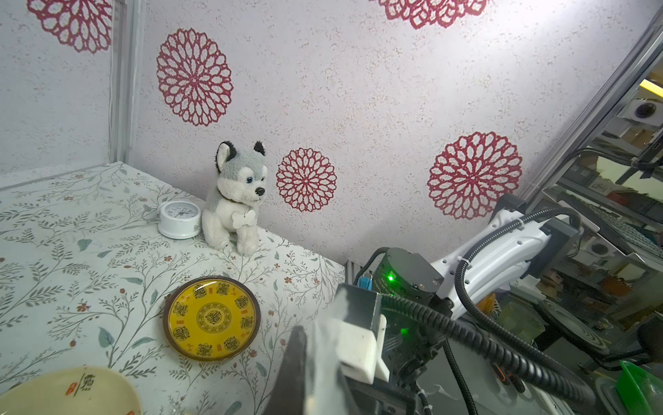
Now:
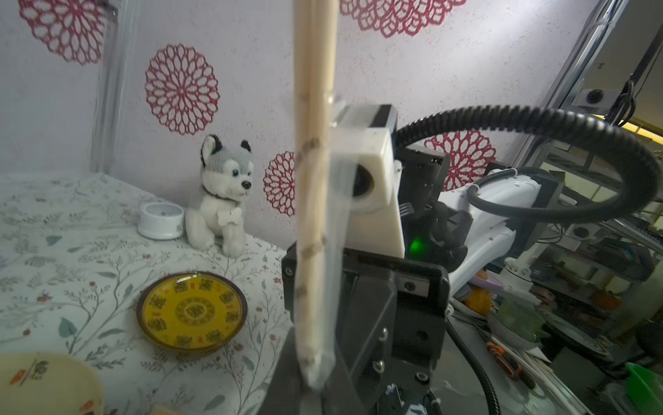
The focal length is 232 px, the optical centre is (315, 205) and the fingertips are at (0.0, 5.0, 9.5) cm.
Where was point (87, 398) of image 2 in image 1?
[129, 409]
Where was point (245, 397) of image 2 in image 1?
[259, 403]
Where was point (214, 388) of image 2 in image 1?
[232, 394]
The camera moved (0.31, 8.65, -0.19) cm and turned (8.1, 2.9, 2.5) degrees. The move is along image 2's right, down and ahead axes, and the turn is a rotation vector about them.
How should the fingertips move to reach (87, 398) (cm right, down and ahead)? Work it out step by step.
Match in image 1: (129, 409)
Lens distortion: small
With the camera's turn undone = (129, 409) rotated by (-8.1, -2.9, -2.5) degrees = (88, 499)
Shift in y = 499 − 398 = 101 px
Pixels from centre = 499 − 205 = 294 px
Depth = (focal length × move down − pixels from centre × move ahead) ÷ shift = (232 × 8.65 − 294 × (-0.19)) ÷ 101 = (2006.8 − (-55.86)) ÷ 101 = 2062.66 ÷ 101 = 20.4 cm
Right of the camera ≈ -20.1 cm
Down from the camera ≈ 16.0 cm
Offset = (right, down, depth) − fingertips = (-20.1, 16.0, 20.4) − (0.0, 5.0, 9.5) = (-20.1, 11.0, 10.9) cm
Between the fingers? no
